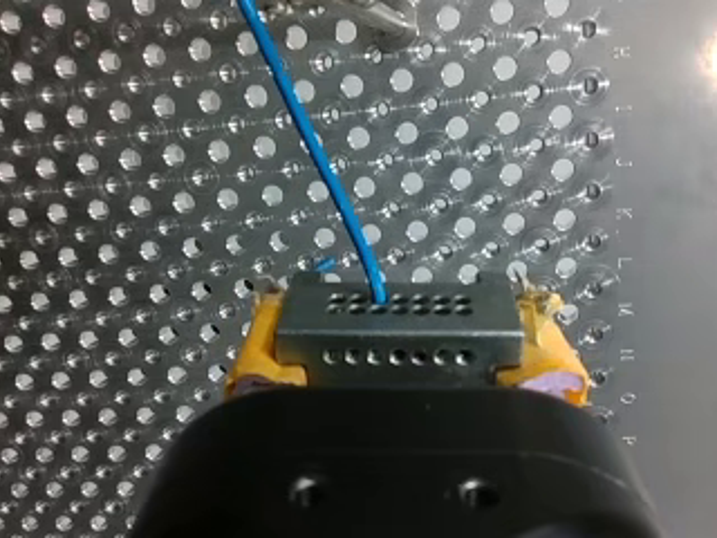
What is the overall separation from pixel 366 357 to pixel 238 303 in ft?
0.638

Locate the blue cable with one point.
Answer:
(310, 135)

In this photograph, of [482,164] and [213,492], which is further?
[482,164]

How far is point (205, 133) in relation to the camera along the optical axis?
0.290 meters

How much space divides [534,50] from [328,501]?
0.225 meters

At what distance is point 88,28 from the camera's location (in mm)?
287

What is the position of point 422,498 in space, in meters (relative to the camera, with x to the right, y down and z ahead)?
(0.007, 0.025, 0.072)

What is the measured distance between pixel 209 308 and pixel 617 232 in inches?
7.16

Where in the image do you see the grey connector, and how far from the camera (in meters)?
[395, 321], 0.123 meters

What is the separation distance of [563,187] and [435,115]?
0.194 feet

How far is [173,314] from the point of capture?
1.038ft

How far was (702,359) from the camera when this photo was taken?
0.276 m

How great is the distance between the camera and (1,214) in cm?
31.8

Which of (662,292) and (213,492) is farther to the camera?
(662,292)

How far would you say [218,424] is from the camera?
0.275ft

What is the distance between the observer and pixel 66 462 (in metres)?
0.352

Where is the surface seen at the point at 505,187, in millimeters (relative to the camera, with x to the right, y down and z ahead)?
(60, -34, 272)

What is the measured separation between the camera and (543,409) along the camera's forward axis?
0.276ft

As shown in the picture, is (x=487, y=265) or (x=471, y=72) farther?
(x=487, y=265)
